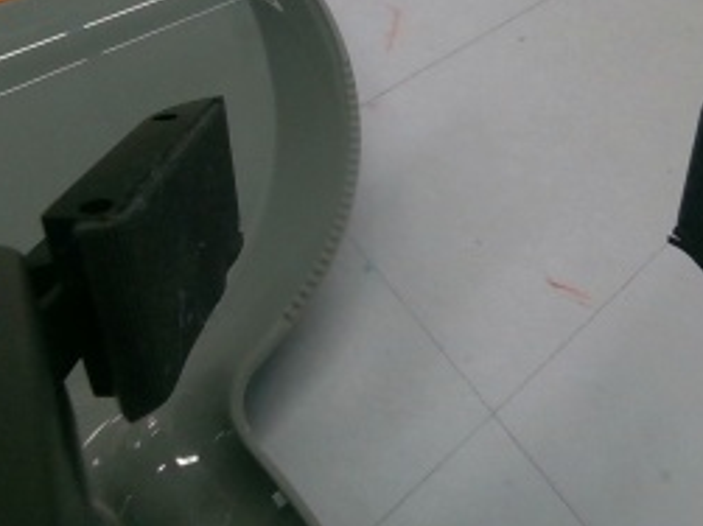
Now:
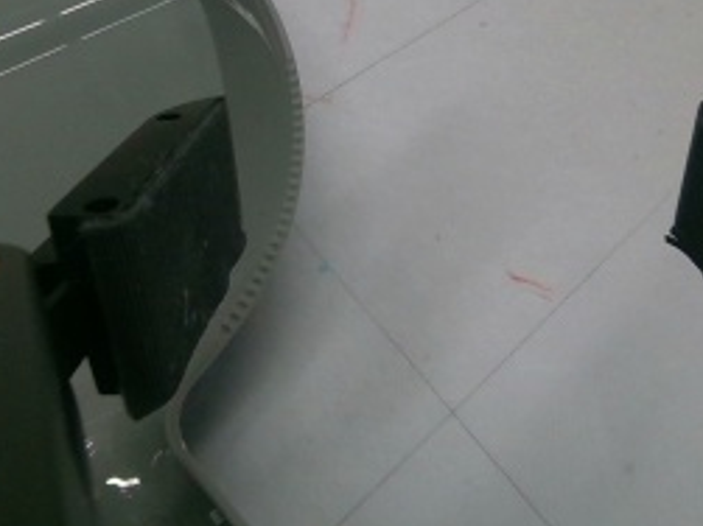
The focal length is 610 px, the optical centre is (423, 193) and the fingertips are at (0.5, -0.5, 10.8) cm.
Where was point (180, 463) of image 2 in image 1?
[242, 444]
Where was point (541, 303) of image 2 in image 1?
[580, 310]
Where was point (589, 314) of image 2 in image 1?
[625, 322]
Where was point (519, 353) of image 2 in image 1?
[558, 358]
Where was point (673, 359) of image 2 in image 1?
out of view
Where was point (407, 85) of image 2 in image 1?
[450, 93]
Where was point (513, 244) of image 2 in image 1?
[552, 251]
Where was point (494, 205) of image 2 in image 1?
[533, 213]
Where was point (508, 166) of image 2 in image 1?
[547, 175]
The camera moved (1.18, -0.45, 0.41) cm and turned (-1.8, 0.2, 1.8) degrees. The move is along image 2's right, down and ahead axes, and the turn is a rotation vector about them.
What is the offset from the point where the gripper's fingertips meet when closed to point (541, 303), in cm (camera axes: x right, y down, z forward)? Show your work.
Match in image 1: (580, 310)
Lens distortion: small
With the camera's turn undone = (580, 310) rotated by (1.8, -0.2, -1.8) degrees = (580, 285)
Disparity in x = 580 - 541 = 39 px
Pixels from centre = 580 - 423 = 157 px
Depth = (focal length * move right - pixels from centre * move ahead) / disparity = (610 * 1.18 - 157 * 0.41) / 39 = (719.8 - 64.37) / 39 = 655.43 / 39 = 16.8 cm
Right of the camera = (x - centre x) * depth / focal length = (541 - 423) * 16.8 / 610 = 3.2 cm
Down from the camera = (y - centre y) * depth / focal length = (303 - 193) * 16.8 / 610 = 3.0 cm
Offset = (right, down, depth) - fingertips = (3.2, 3.0, 16.8) - (0.5, -0.5, 10.8) = (2.7, 3.5, 6.0) cm
Is that point where the fingertips would close? no
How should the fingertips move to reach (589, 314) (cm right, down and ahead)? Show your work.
Match in image 1: (625, 322)
Lens distortion: small
With the camera's turn undone = (625, 322) rotated by (1.8, -0.2, -1.8) degrees = (625, 296)
Disparity in x = 625 - 589 = 36 px
Pixels from centre = 625 - 423 = 202 px
Depth = (focal length * move right - pixels from centre * move ahead) / disparity = (610 * 1.18 - 202 * 0.41) / 36 = (719.8 - 82.82) / 36 = 636.98 / 36 = 17.7 cm
Right of the camera = (x - centre x) * depth / focal length = (589 - 423) * 17.7 / 610 = 4.8 cm
Down from the camera = (y - centre y) * depth / focal length = (314 - 193) * 17.7 / 610 = 3.5 cm
Offset = (right, down, depth) - fingertips = (4.8, 3.5, 17.7) - (0.5, -0.5, 10.8) = (4.3, 4.0, 6.9) cm
Is that point where the fingertips would close? no
